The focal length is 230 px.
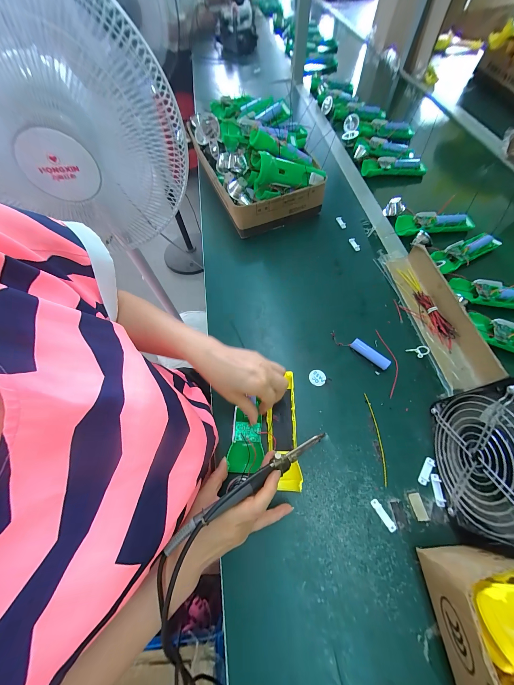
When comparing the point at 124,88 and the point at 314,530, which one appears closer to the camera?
the point at 314,530

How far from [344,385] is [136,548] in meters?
0.32

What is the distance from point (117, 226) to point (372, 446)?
723 millimetres

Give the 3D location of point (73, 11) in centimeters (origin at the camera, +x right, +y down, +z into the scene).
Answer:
(-25.2, -45.5, 31.6)

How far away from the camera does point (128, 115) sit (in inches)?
17.20

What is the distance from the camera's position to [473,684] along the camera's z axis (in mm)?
204

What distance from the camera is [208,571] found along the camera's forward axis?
0.63 metres

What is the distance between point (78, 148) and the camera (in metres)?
0.36

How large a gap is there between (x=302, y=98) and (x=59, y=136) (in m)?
1.03

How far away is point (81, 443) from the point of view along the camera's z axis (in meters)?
0.17

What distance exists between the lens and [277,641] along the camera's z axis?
259mm

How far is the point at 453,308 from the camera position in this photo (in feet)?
1.32

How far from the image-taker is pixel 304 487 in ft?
1.04

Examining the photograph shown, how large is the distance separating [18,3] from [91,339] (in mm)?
526

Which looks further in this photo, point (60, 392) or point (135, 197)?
point (135, 197)

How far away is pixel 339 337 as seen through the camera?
0.41 metres

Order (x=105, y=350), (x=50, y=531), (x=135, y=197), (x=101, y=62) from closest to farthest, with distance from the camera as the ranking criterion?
(x=50, y=531)
(x=105, y=350)
(x=101, y=62)
(x=135, y=197)

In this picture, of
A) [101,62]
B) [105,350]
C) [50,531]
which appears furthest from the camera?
[101,62]

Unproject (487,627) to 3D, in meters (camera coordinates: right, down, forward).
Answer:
(0.201, 0.249, 0.201)

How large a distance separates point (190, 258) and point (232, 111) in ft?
3.36

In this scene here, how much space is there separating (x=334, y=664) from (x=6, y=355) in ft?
1.40

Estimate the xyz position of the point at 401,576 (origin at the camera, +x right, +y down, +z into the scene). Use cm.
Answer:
(17.2, 27.9, 27.4)

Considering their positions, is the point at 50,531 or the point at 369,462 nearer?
the point at 50,531
